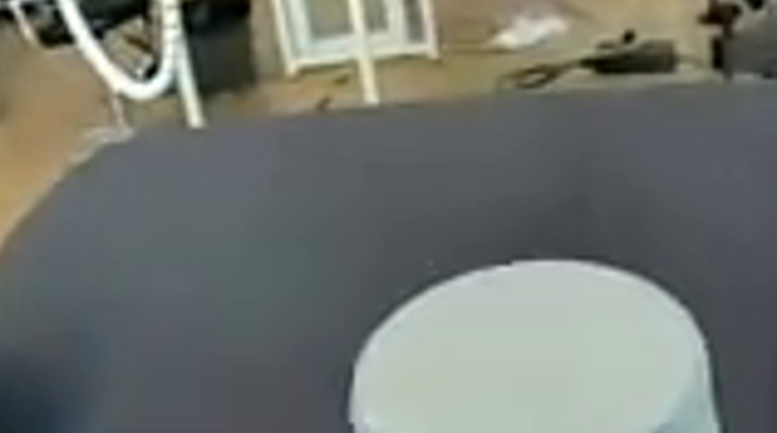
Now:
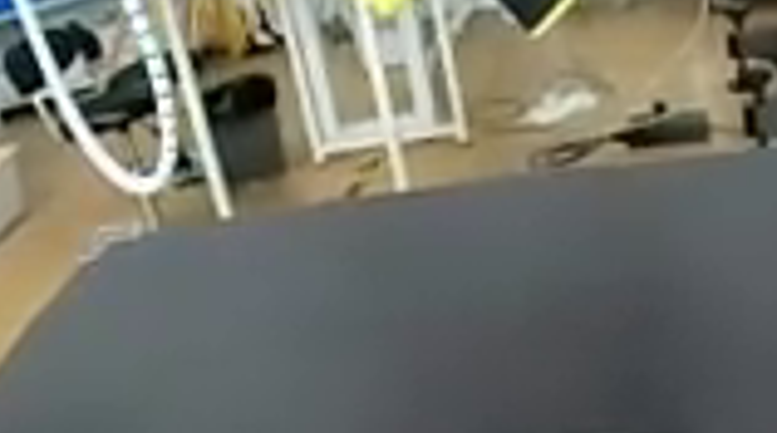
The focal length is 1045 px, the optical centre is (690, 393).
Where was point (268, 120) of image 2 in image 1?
[241, 32]
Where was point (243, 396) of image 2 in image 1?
[228, 288]
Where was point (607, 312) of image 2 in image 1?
[564, 225]
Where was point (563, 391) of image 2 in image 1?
hidden
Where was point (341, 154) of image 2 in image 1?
[313, 68]
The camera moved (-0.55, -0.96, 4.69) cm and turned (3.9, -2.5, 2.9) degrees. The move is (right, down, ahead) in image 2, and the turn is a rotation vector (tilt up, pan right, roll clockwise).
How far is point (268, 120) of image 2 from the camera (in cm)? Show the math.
Match in image 1: (241, 32)
Lens distortion: too large to triangulate
Depth ≈ 264.6 cm
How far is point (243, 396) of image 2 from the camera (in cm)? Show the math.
Match in image 1: (228, 288)
Lens distortion: too large to triangulate
Depth ≈ 44.8 cm
